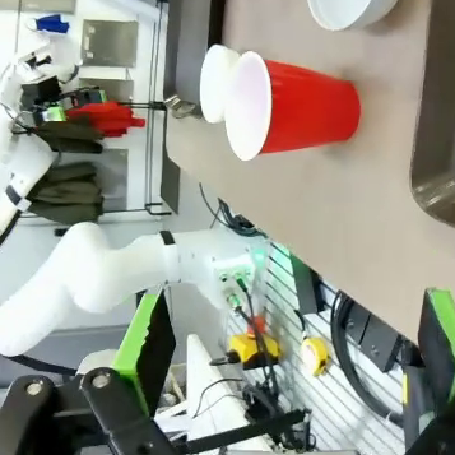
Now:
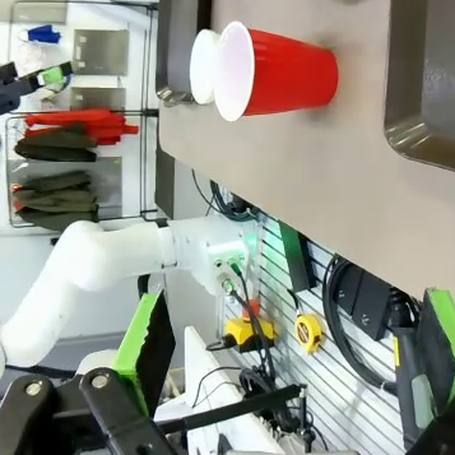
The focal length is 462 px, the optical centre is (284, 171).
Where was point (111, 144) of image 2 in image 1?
[117, 136]
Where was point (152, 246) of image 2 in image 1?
[157, 264]
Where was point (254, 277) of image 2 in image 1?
[260, 293]
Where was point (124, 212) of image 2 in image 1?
[128, 204]
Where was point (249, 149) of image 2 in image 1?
[260, 174]
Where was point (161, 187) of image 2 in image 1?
[166, 181]
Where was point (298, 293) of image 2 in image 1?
[306, 315]
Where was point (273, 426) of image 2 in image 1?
[275, 442]
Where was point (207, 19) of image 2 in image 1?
[218, 30]
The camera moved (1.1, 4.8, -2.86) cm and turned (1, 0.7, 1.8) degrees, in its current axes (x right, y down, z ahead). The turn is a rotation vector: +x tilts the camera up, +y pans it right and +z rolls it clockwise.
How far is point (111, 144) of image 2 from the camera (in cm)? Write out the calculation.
Match in image 1: (117, 136)
Lens distortion: too large to triangulate
Estimated depth ≈ 424.2 cm
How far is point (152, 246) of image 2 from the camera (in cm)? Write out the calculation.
Match in image 1: (157, 264)
Lens distortion: too large to triangulate
Estimated depth ≈ 93.4 cm
